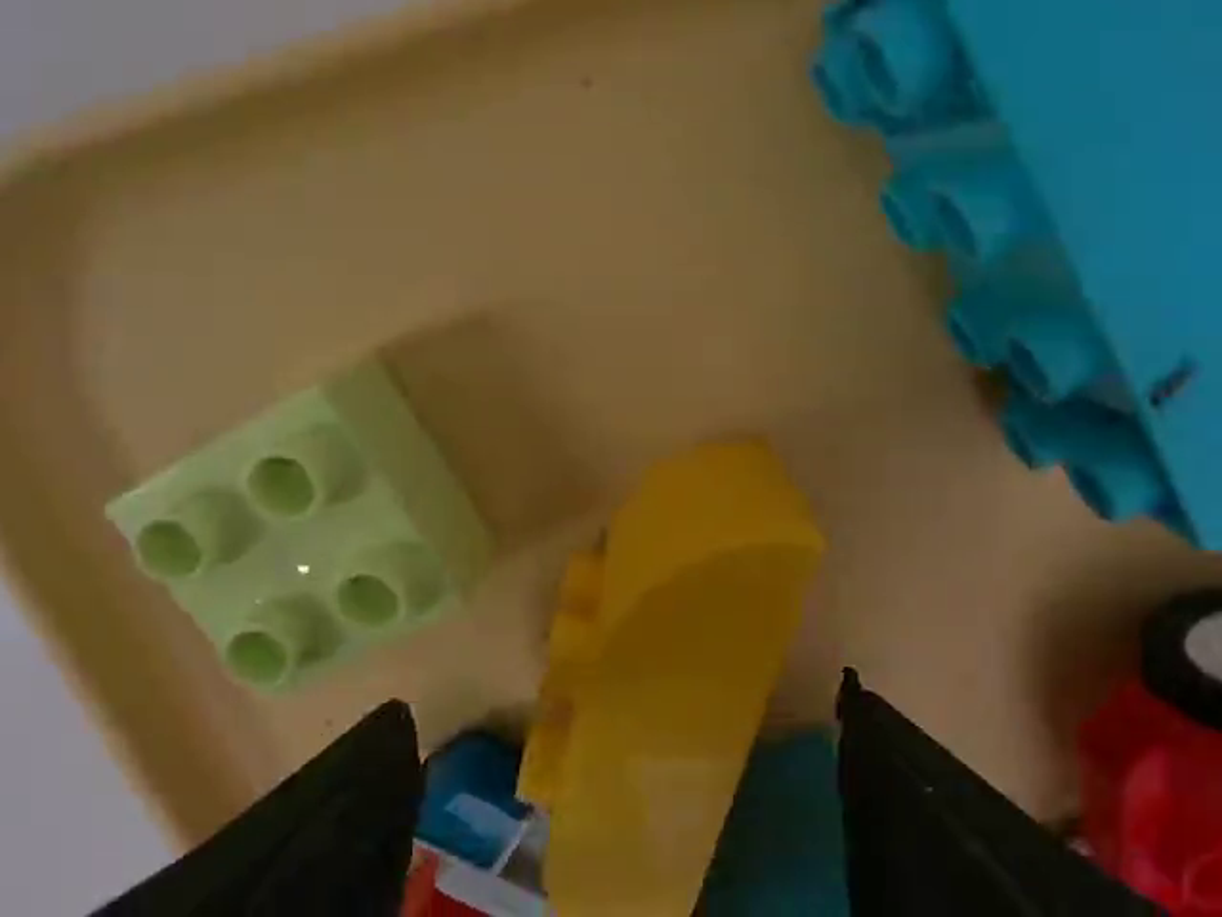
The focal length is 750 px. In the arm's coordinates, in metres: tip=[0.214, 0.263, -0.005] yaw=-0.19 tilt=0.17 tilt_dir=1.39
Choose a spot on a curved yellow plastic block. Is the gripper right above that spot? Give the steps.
Curved yellow plastic block: pixel (697, 652)
Where the gripper would land: (631, 736)
Offset right in the picture ≈ 0.008 m
Offset up in the picture ≈ 0.018 m
Picture right, in the arm's axes = (cos(yaw), sin(yaw)) = (cos(-0.19), sin(-0.19)) = (0.982, -0.189)
Picture up, in the arm's axes = (-sin(yaw), cos(yaw)) = (0.189, 0.982)
Move = offset right × picture right + offset up × picture up = 0.008 × (0.982, -0.189) + 0.018 × (0.189, 0.982) = (0.011, 0.016) m
Goal = tip + move = (0.214, 0.263) + (0.011, 0.016) = (0.225, 0.279) m
Distance to move = √(0.011² + 0.016²) = 0.019 m
Lined up (within 0.02 m)? 0.019 < 0.02, so yes
